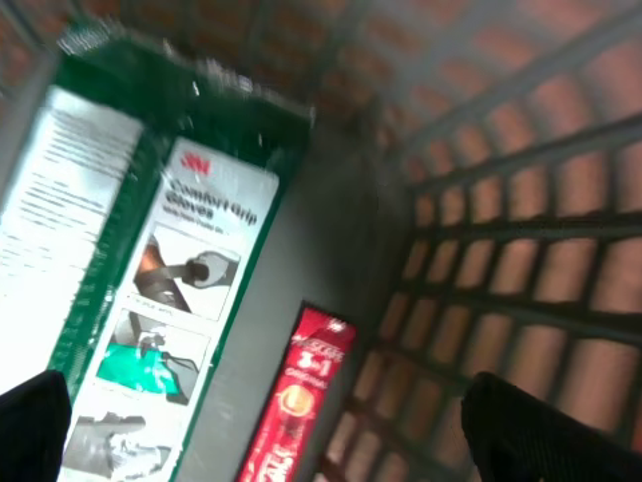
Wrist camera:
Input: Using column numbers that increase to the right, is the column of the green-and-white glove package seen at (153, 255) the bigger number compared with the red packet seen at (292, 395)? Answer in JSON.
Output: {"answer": "no"}
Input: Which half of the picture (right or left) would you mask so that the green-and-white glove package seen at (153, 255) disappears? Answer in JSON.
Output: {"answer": "left"}
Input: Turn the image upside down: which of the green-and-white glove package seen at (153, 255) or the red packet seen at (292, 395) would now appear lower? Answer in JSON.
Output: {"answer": "the green-and-white glove package"}
